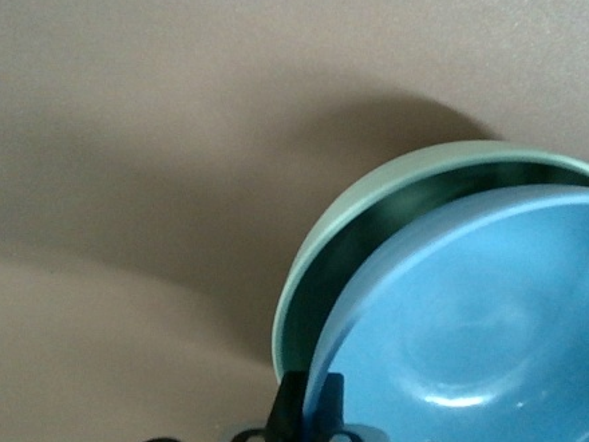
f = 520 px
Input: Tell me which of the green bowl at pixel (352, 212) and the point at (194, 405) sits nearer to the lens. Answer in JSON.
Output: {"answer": "green bowl at pixel (352, 212)"}
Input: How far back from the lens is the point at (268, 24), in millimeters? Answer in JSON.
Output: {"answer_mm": 173}
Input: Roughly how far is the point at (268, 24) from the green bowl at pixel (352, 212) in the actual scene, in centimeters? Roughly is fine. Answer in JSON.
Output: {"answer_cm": 7}
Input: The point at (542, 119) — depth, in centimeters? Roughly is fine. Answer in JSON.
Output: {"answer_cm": 18}
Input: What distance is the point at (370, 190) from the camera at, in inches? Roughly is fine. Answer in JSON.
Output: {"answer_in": 7}
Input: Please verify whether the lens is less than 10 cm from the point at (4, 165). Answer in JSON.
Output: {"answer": false}
